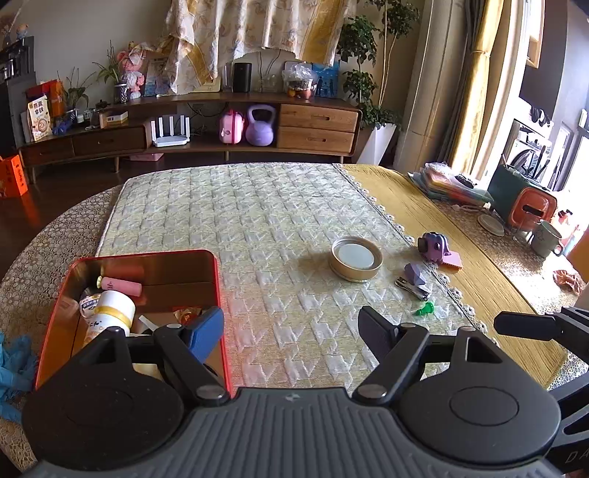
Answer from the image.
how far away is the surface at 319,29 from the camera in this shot Maybe 1.371 metres.
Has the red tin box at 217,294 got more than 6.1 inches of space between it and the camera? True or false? true
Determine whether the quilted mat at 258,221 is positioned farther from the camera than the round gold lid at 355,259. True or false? true
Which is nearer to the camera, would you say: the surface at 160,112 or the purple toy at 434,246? Should be the purple toy at 434,246.
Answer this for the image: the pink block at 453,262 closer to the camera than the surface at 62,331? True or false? false
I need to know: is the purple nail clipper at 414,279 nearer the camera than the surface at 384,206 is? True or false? true
